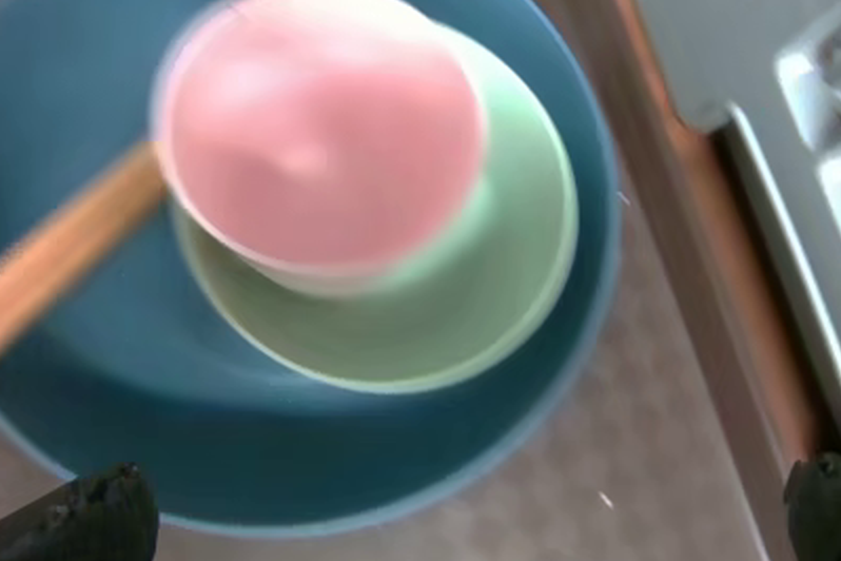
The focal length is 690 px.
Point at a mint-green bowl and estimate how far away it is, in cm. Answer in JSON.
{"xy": [403, 338], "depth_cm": 21.2}
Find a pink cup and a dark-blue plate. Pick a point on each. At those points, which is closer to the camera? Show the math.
Pink cup: at (319, 112), depth ≈ 17.2 cm
Dark-blue plate: at (277, 454), depth ≈ 21.0 cm
Comparison: 17.2 < 21.0
Answer: pink cup
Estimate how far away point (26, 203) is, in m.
0.209
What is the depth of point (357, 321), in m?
0.221
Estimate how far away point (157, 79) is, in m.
0.238
